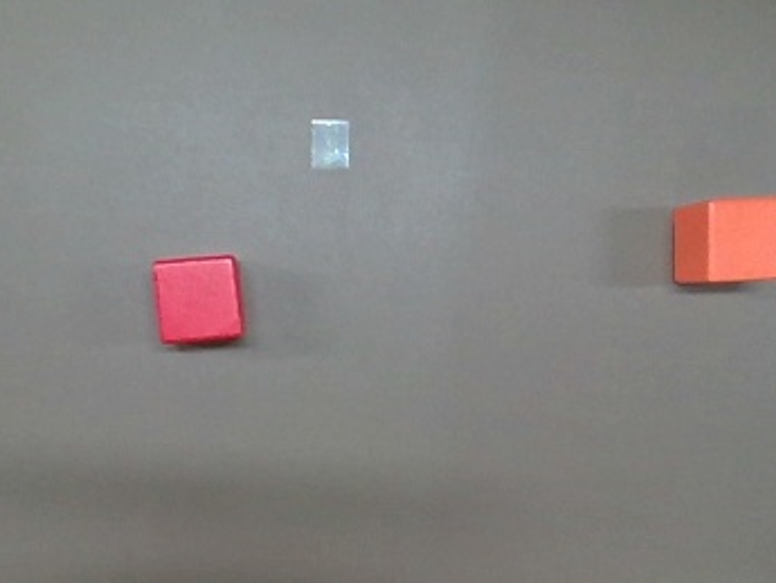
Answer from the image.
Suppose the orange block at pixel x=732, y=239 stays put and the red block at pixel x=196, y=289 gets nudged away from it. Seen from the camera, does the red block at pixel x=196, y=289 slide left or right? Left.
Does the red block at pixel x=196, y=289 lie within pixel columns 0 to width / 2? Yes.
